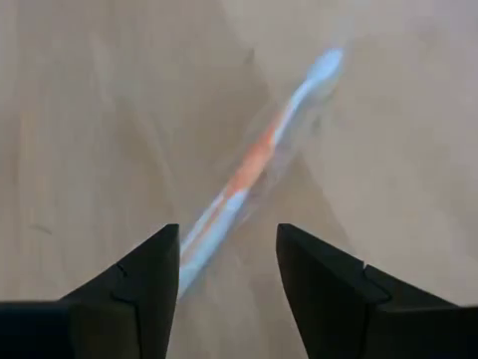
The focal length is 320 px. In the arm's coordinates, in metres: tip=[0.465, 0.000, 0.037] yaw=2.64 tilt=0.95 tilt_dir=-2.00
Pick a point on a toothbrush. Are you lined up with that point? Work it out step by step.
Toothbrush: pixel (202, 240)
Spot straight below the gripper: (228, 269)
Error right in the image ≈ -0.010 m
Error up in the image ≈ 0.013 m
Image right, in the arm's axes = (cos(yaw), sin(yaw)) = (cos(2.64), sin(2.64)) = (-0.877, 0.481)
Image up, in the arm's axes = (-sin(yaw), cos(yaw)) = (-0.481, -0.877)
Move = error right · image right + error up · image up = -0.010 · (-0.877, 0.481) + 0.013 · (-0.481, -0.877) = (0.003, -0.016) m
Goal = tip + move = (0.465, 0.000) + (0.003, -0.016) = (0.468, -0.016) m
Distance to move = √(0.003² + (-0.016)²) = 0.016 m
Lined up (within 0.02 m)? 0.016 < 0.02, so yes
